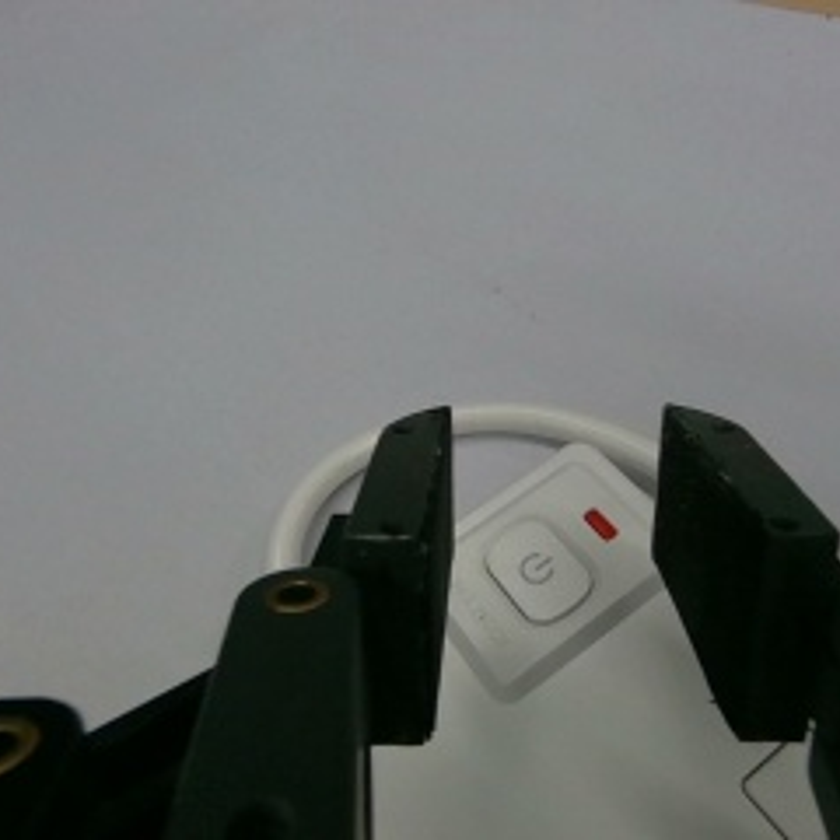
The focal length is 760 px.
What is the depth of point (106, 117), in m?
0.302
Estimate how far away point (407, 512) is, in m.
0.076
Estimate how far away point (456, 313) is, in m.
0.206
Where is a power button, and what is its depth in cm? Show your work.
Position in the image: (537, 568)
Endpoints: (504, 532), (572, 612)
Size in the image = √((572 − 504)² + (612 − 532)²) = 105 px
Actual size ≈ 1.8 cm
Depth = focal length × actual size / size in the image = 760 × 1.8 / 105 = 13.0 cm
